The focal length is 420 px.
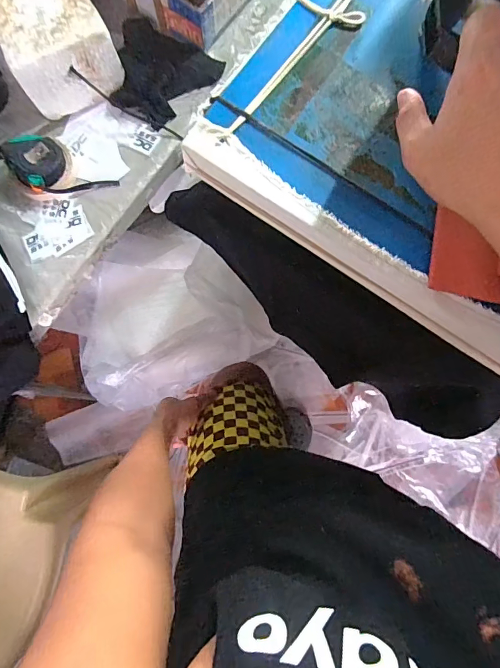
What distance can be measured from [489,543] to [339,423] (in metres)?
0.560

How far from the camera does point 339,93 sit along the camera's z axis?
15.01 inches

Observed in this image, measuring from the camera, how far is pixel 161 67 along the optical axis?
638 millimetres

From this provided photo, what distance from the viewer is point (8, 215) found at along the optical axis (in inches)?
24.98

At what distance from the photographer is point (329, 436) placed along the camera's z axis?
128.6cm

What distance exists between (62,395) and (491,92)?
4.543 ft

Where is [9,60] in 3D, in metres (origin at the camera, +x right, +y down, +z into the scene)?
(-0.323, -0.369, 0.564)

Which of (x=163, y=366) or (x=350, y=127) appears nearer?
(x=350, y=127)

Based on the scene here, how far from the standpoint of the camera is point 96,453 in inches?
50.94

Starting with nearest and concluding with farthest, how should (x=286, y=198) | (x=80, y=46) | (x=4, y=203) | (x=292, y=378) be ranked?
1. (x=286, y=198)
2. (x=80, y=46)
3. (x=4, y=203)
4. (x=292, y=378)

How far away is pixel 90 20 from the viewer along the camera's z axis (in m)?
0.563

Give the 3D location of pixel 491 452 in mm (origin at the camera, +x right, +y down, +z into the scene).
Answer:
(675, 330, 1169)

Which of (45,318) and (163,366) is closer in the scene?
(45,318)

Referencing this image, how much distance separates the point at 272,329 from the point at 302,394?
457mm

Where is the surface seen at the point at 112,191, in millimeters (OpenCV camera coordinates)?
(-209, -216, 639)

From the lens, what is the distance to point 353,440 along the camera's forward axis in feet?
4.187

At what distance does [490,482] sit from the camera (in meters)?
1.253

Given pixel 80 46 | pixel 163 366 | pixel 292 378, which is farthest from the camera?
pixel 292 378

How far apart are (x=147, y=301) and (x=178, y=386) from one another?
0.227 meters

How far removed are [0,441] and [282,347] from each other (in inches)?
35.74

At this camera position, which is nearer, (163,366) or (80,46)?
(80,46)

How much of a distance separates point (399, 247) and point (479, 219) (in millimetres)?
106

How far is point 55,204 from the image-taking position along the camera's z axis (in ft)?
2.095
